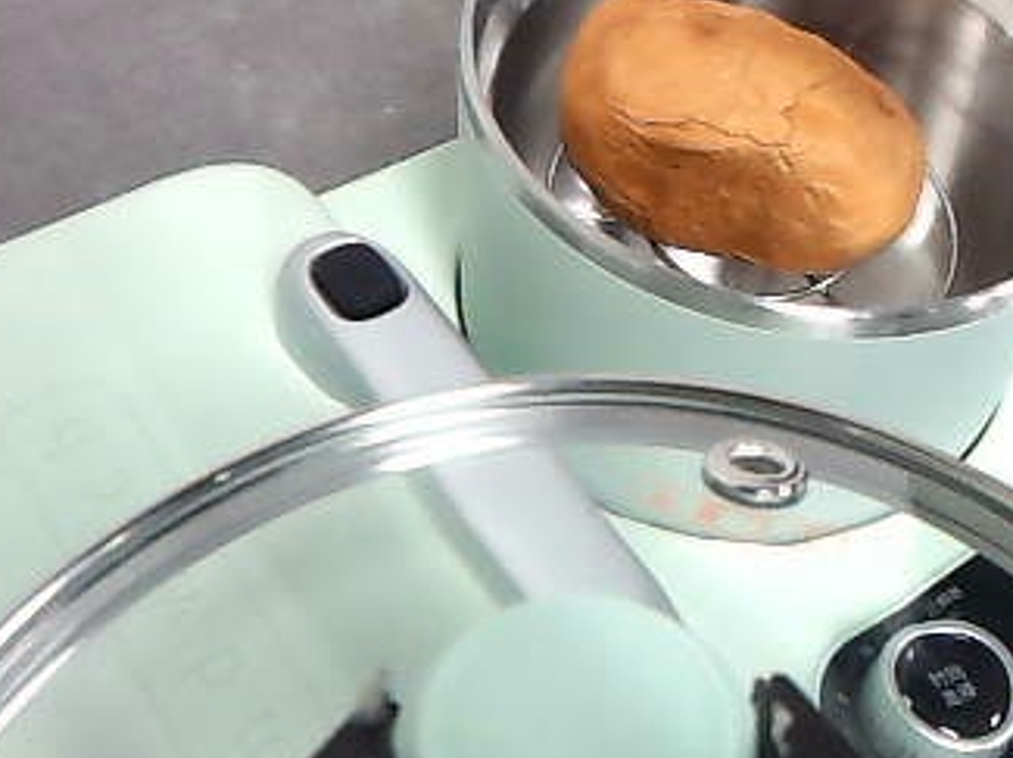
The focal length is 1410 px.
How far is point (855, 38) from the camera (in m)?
0.383
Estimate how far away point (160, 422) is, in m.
0.320
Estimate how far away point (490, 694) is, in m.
0.113
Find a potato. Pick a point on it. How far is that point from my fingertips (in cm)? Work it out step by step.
Where the fingertips would meet: at (589, 735), depth ≈ 12.3 cm
Potato: at (743, 126), depth ≈ 32.8 cm
Ahead = object depth - fingertip depth = 32.8 - 12.3 = 20.5 cm
Right of the fingertips ≈ 3.7 cm
Down from the fingertips ≈ -9.2 cm
Total distance = sqrt(ahead^2 + right^2 + down^2) = sqrt(20.5^2 + 3.7^2 + (-9.2)^2) = 22.8 cm
